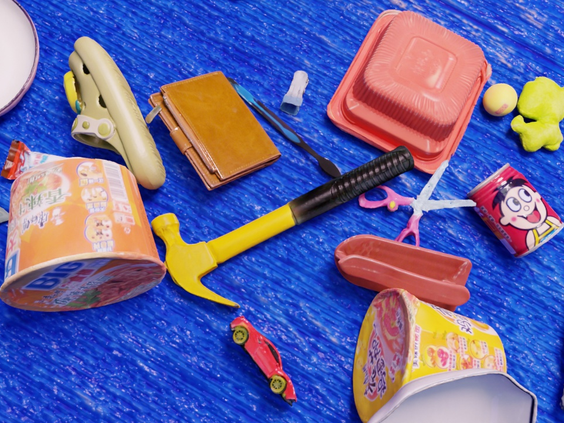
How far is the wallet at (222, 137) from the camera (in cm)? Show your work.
Opposite edges: (178, 81), (244, 175)
Actual span across the view ≈ 13.2 cm
Span in pixels = √((244 − 178)² + (175 − 81)²) = 115 px
Focal length ≈ 540 px
Depth = focal length × actual span ÷ span in pixels = 540 × 13.2 ÷ 115 = 62.0 cm
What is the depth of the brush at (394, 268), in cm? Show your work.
Opposite edges: (334, 256), (468, 289)
Actual span across the view ≈ 14.9 cm
Span in pixels = √((468 − 334)² + (289 − 256)²) = 138 px
Depth = focal length × actual span ÷ span in pixels = 540 × 14.9 ÷ 138 = 58.3 cm
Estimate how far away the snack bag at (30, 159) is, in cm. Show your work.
Opposite edges: (12, 140), (64, 158)
Actual span across the view ≈ 6.1 cm
Span in pixels = √((64 − 12)² + (158 − 140)²) = 55 px
Depth = focal length × actual span ÷ span in pixels = 540 × 6.1 ÷ 55 = 59.9 cm
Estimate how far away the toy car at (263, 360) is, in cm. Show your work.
Opposite edges: (234, 318), (296, 399)
Actual span across the view ≈ 10.6 cm
Span in pixels = √((296 − 234)² + (399 − 318)²) = 102 px
Depth = focal length × actual span ÷ span in pixels = 540 × 10.6 ÷ 102 = 56.1 cm
